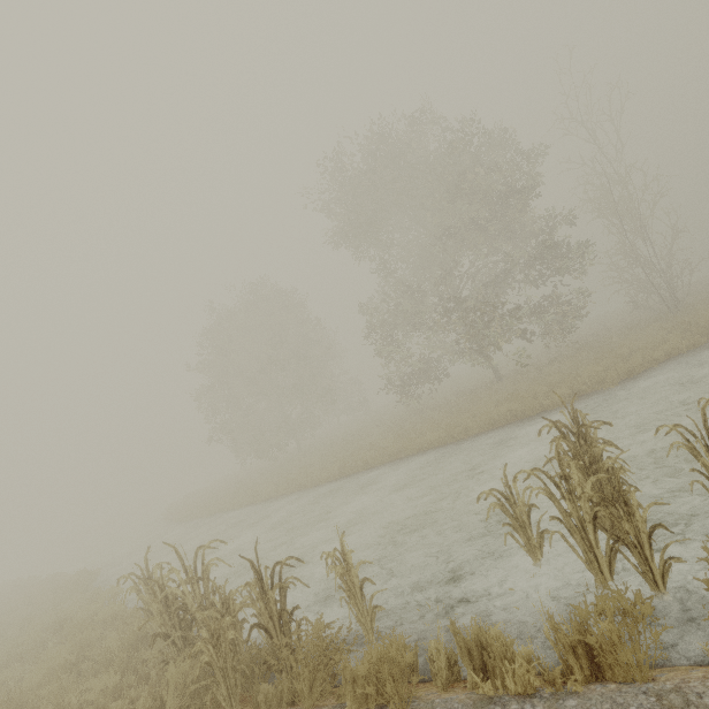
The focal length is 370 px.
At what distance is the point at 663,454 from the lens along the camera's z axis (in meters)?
6.97

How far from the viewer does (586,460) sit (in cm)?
503

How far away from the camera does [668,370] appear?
11.8m

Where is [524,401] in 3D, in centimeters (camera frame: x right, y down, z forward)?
(610, 169, 1327)

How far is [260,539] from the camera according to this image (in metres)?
12.8

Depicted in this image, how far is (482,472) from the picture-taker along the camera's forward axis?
1001 centimetres

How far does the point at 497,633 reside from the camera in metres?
3.39

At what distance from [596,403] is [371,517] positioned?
7.83 meters

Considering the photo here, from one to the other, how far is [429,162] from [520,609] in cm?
2055

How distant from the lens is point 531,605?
4.50 meters

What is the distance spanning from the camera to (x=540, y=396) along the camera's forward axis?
14114 millimetres

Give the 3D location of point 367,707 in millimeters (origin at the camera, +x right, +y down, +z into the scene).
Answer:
(116, 3125, 3238)

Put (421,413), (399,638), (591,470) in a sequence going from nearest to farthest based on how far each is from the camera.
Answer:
1. (399,638)
2. (591,470)
3. (421,413)

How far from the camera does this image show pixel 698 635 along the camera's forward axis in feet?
10.9

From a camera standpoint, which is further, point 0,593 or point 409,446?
point 0,593

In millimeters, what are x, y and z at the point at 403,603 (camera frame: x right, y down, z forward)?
(751, 3840, 5646)

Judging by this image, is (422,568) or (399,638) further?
(422,568)

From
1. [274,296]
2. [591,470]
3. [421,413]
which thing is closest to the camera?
[591,470]

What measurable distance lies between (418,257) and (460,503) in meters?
19.3

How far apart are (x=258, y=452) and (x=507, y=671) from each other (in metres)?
26.0

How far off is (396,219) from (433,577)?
77.9 ft
